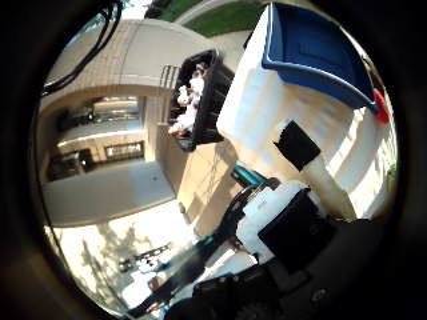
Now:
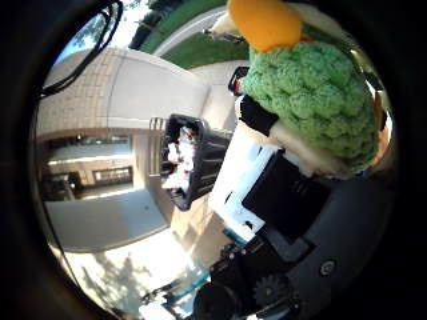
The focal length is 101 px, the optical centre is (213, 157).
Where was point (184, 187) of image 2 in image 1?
[191, 125]
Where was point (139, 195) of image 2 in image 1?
[149, 167]
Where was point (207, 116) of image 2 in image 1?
hidden
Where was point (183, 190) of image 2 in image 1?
[190, 130]
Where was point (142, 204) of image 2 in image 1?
[151, 175]
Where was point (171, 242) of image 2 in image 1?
[176, 212]
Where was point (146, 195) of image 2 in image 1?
[155, 167]
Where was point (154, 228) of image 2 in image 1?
[161, 197]
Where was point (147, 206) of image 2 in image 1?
[156, 176]
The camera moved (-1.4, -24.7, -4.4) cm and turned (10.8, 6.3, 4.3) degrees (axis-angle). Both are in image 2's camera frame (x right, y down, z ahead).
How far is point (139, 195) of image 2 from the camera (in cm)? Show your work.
In image 1: (149, 167)
Lens distortion: too large to triangulate
Estimated depth ≈ 330.4 cm
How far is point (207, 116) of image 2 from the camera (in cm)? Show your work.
In image 1: hidden, so can't triangulate
Estimated depth ≈ 139.9 cm
